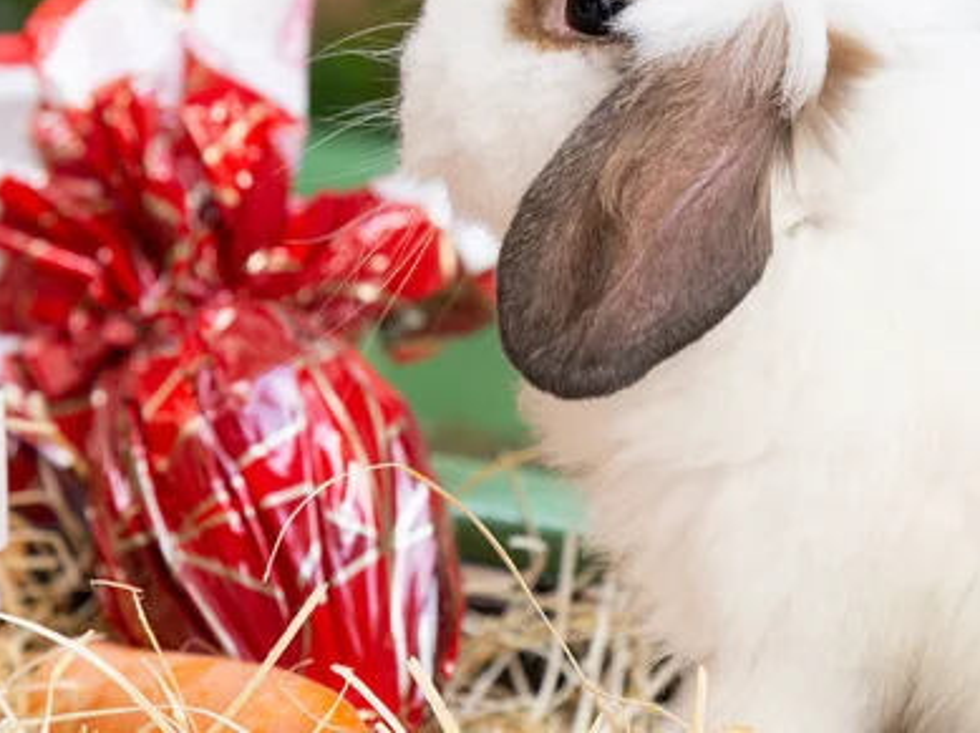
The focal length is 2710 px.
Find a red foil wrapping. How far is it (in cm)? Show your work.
Pixel: (233, 384)
Edges: (102, 91), (404, 716)
Span in pixels = √((404 − 102)² + (716 − 91)²) = 694 px
Real span ≈ 14.0 cm
Distance from the camera = focal length × real span / span in pixels = 2710 × 14.0 / 694 = 54.7 cm
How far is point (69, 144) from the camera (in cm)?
55.9
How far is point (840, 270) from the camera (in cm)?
43.3
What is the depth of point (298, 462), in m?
0.528
